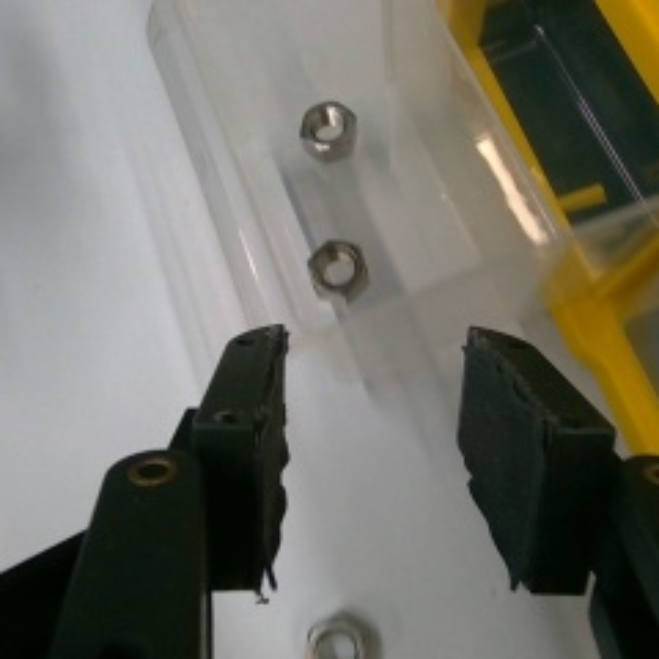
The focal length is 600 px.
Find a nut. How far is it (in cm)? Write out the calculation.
Position in the image: (330, 119)
Edge pixels: (328, 102), (328, 160)
Apparent size = 160 - 102 = 58 px
True size ~ 2.1 cm
Distance = focal length * true size / apparent size = 600 * 2.1 / 58 = 21.7 cm
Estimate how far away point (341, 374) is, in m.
0.240
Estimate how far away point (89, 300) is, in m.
0.262
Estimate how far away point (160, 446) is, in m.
0.241
